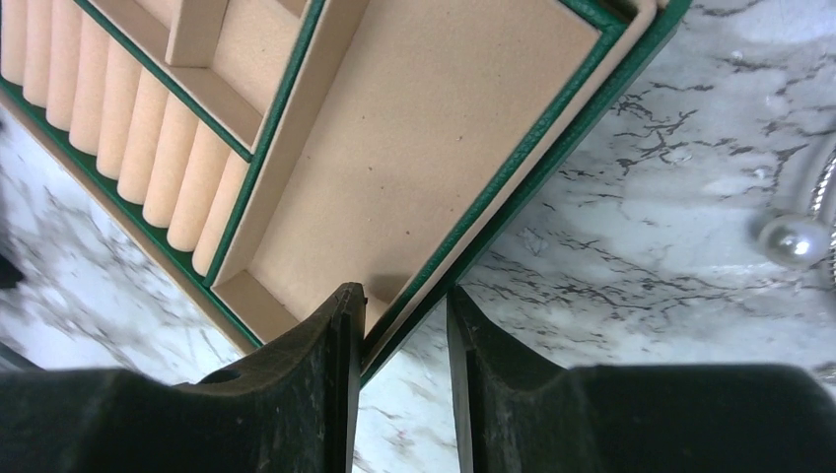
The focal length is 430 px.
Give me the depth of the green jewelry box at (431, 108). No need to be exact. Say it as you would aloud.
thirteen centimetres
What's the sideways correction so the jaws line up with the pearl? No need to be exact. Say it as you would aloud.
right: eleven centimetres
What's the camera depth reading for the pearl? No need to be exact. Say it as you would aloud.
twelve centimetres
